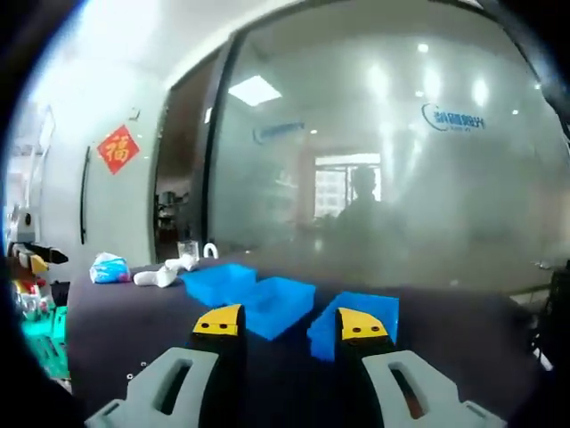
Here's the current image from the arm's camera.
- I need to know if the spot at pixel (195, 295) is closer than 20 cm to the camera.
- no
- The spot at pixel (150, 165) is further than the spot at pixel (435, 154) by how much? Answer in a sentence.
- The depth gap between the spot at pixel (435, 154) and the farther spot at pixel (150, 165) is 87.5 cm.
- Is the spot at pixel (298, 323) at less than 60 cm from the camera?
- yes
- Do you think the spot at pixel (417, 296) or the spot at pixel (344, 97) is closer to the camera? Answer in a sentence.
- Comparing how far the spot at pixel (417, 296) and the spot at pixel (344, 97) are from the camera, the nearer is the spot at pixel (417, 296).
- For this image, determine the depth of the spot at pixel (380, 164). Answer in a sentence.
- Looking through the camera, the spot at pixel (380, 164) is about 49.4 cm away.
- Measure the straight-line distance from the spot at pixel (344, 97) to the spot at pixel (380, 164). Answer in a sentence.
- The spot at pixel (344, 97) and the spot at pixel (380, 164) are 26.8 cm apart.
